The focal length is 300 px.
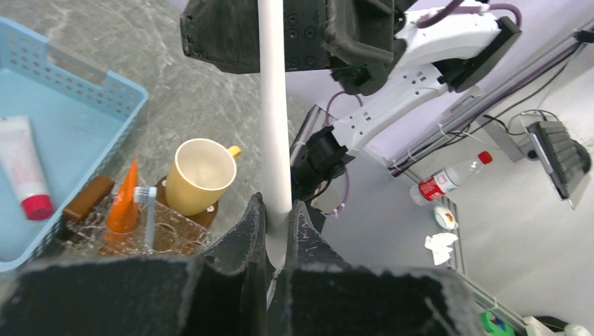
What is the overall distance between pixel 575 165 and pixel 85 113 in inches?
35.42

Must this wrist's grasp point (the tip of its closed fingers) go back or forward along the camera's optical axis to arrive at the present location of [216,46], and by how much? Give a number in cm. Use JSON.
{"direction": "back", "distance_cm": 3.0}

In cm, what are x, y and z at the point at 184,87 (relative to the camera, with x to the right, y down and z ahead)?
(-23.2, -17.1, 62.6)

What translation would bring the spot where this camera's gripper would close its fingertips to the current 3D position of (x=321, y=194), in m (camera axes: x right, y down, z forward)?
(0.062, 0.036, 0.514)

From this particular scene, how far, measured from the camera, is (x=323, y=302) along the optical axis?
0.103 ft

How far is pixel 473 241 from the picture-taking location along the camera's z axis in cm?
110.9

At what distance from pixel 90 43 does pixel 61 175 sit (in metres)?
0.293

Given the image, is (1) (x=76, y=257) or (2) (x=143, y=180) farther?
(2) (x=143, y=180)

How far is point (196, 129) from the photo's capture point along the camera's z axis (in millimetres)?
586

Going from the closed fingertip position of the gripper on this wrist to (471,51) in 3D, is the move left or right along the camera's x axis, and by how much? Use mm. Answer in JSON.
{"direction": "right", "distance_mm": 238}

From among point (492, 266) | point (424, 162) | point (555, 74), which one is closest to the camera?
point (555, 74)

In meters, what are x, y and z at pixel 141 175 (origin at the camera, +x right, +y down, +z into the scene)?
(-0.243, 0.008, 0.473)

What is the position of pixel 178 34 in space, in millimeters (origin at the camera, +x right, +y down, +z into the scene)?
(-278, -321, 712)

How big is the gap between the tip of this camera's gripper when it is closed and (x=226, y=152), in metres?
0.289

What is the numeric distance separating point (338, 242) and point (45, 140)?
52.0 cm

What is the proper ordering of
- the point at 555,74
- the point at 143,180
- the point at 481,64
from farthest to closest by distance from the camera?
the point at 555,74
the point at 143,180
the point at 481,64

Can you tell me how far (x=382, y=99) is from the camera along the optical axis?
505 millimetres

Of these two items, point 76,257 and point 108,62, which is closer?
point 76,257

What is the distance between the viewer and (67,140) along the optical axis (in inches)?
17.22

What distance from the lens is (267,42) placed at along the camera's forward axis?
0.407 feet

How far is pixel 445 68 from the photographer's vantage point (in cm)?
45.8

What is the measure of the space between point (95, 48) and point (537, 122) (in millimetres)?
852

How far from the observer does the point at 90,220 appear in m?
0.325

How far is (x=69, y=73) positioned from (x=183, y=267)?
0.547m

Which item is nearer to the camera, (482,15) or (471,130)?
(482,15)

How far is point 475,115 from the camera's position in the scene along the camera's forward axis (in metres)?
0.719

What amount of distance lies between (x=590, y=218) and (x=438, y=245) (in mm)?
531
